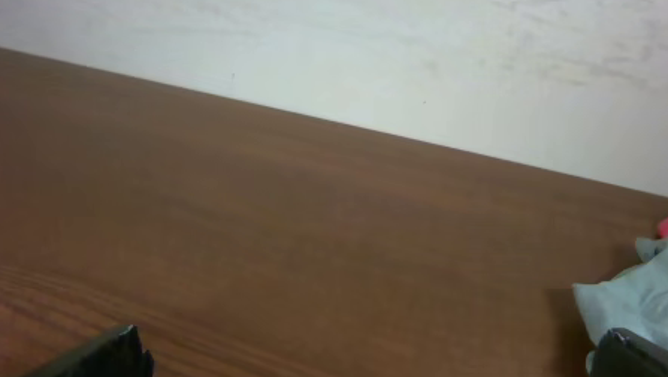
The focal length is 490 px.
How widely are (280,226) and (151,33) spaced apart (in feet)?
1.319

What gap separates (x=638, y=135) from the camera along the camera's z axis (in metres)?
0.540

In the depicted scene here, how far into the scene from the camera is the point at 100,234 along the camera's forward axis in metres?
0.403

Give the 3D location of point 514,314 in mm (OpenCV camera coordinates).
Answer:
(137, 95, 359)

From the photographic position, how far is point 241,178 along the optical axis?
19.60 inches

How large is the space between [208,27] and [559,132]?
0.469 m

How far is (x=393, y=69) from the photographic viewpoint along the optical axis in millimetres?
596

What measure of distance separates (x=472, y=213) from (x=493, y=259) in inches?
2.92

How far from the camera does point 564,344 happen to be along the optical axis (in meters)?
0.338

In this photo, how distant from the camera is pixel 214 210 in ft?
1.463

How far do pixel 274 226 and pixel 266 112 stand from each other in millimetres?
262

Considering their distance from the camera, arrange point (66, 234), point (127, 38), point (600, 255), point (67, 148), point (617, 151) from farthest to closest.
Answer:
point (127, 38)
point (617, 151)
point (67, 148)
point (600, 255)
point (66, 234)

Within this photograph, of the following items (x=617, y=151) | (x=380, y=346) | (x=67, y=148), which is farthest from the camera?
(x=617, y=151)

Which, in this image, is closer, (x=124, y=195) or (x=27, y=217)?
(x=27, y=217)

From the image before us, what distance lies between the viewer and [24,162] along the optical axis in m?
0.485

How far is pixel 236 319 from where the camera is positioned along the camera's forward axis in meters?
0.336

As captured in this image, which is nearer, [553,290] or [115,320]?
[115,320]

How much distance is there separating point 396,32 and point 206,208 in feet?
1.008

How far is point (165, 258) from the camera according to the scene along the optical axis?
384mm

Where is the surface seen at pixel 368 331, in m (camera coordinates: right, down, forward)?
(0.024, 0.098, 0.335)

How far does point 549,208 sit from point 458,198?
0.099 metres

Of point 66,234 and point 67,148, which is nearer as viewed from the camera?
point 66,234

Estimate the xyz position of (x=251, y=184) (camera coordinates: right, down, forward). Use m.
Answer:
(-0.080, -0.004, 0.488)
